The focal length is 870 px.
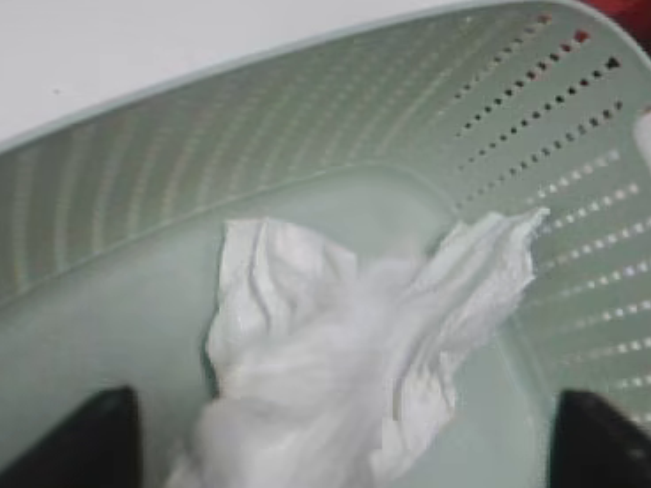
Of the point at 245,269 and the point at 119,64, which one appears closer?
the point at 245,269

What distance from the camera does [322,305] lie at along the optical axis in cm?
25.4

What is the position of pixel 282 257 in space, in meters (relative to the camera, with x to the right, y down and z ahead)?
(-0.013, 0.004, 0.252)

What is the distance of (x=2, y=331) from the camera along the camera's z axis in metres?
0.225

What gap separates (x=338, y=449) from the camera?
0.774 ft

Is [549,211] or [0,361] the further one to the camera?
[549,211]

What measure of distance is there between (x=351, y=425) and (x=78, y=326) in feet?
0.259

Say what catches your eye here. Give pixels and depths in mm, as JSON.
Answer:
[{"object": "wads", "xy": [345, 395], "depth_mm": 244}, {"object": "basket floor", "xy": [25, 375], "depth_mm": 228}]

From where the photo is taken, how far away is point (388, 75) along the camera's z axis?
0.728 feet

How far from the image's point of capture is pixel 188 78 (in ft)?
0.559

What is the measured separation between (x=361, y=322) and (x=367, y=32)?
9.4 cm

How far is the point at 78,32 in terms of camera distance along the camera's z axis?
0.899 feet

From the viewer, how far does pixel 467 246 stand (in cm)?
25.7

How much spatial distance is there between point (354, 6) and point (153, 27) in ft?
0.256

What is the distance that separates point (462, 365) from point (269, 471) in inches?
3.04

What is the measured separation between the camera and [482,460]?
10.66 inches

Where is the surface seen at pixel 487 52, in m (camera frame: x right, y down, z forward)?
(0.042, -0.050, 0.227)

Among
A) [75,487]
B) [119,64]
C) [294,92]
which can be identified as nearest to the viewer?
[75,487]
